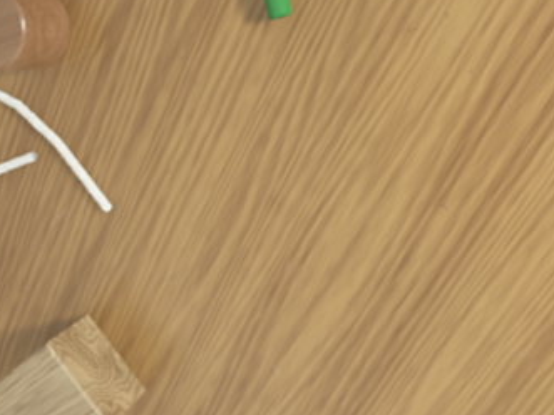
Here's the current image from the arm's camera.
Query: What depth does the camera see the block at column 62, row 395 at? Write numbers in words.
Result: thirty-two centimetres
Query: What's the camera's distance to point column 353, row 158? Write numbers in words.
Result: thirty-one centimetres
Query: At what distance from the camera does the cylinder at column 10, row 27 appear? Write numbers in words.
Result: thirty centimetres
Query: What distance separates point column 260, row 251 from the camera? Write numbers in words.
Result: thirty-three centimetres
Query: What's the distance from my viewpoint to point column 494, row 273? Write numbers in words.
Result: thirty-one centimetres
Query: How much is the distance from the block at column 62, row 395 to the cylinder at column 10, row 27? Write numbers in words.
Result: sixteen centimetres
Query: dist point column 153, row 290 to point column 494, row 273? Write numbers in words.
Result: fifteen centimetres
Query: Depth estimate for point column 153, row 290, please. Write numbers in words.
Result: thirty-five centimetres
